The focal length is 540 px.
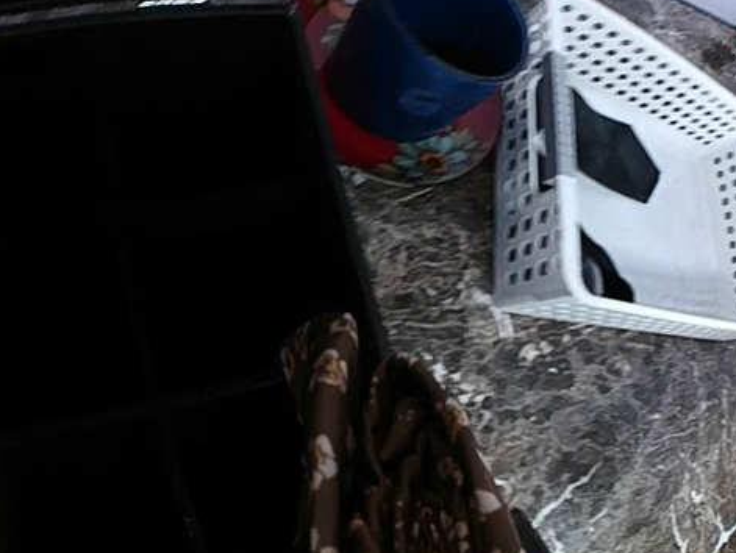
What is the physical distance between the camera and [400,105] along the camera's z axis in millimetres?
263

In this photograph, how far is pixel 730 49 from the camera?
0.582 m

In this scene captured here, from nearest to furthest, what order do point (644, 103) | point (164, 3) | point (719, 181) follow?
point (164, 3)
point (644, 103)
point (719, 181)

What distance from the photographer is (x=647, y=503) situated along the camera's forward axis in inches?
13.39

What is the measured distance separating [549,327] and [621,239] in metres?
0.106

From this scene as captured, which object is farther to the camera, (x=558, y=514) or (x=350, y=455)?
(x=558, y=514)

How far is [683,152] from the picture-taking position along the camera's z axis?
0.443m

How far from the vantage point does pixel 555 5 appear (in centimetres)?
28.5

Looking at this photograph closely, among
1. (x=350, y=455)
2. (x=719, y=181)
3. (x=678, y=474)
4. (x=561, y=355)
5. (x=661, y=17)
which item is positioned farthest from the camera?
(x=661, y=17)

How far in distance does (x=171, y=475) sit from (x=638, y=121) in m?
0.441

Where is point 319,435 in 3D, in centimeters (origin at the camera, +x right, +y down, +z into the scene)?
(-0.8, 2.5, 8.1)

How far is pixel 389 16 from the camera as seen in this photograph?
0.721ft

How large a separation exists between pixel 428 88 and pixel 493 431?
0.644 ft

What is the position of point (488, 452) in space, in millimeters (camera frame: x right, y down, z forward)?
(69, 104, 298)

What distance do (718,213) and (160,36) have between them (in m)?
0.483

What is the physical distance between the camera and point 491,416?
0.999 ft

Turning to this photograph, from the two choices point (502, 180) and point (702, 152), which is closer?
point (502, 180)

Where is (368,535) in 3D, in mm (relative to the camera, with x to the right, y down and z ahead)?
(0, 41, 78)

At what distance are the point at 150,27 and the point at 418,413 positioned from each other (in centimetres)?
19.6

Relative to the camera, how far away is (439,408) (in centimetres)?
9.1

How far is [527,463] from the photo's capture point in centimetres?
30.7

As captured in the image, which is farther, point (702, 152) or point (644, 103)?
point (702, 152)

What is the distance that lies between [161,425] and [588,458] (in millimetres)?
273
